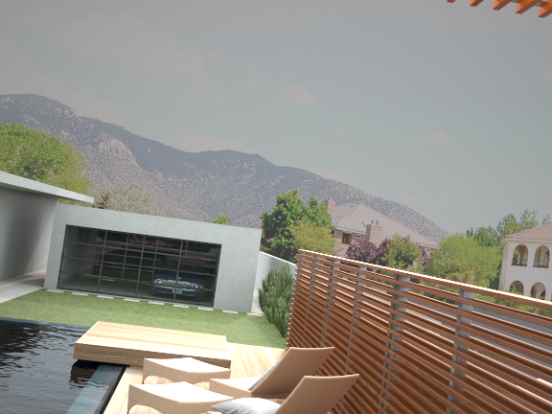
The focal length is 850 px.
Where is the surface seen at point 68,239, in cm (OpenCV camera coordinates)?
(-681, 104, 2809)

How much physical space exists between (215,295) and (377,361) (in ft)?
68.2

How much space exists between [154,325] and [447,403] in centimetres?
1623

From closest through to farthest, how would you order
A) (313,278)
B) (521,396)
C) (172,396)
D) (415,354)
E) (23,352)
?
(521,396) → (415,354) → (172,396) → (23,352) → (313,278)

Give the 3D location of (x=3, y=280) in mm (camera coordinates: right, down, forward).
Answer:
(-9086, 2432, 28652)

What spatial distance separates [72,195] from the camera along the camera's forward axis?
102ft

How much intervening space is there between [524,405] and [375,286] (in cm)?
391

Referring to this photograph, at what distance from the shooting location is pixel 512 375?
466 centimetres

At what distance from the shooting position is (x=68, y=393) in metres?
9.06

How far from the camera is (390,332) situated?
7.41m

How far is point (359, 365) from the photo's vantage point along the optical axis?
8.68m

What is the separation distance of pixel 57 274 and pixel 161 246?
3431 millimetres

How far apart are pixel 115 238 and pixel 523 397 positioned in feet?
80.9

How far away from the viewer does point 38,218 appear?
110 ft

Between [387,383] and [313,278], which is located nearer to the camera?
[387,383]

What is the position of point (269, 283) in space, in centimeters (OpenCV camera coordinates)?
(-20, 245, 2745)

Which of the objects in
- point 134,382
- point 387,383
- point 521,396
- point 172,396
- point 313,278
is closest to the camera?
point 521,396

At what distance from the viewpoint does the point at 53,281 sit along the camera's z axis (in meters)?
27.9

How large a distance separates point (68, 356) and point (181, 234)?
1696cm

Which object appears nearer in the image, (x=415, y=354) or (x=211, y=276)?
(x=415, y=354)

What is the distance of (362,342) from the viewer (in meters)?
8.50

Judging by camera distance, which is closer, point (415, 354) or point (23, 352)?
point (415, 354)

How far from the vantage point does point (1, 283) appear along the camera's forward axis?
2753 centimetres
